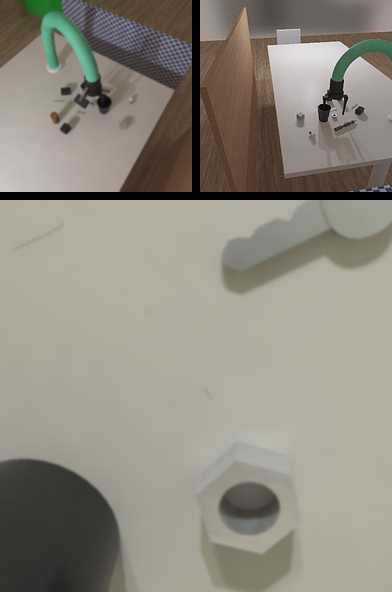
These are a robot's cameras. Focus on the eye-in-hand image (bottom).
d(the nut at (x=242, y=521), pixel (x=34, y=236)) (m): 0.09
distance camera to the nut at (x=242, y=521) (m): 0.12
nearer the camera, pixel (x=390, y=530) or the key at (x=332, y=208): key at (x=332, y=208)
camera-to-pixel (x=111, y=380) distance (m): 0.12
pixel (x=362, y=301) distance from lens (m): 0.11
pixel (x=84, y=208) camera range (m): 0.11
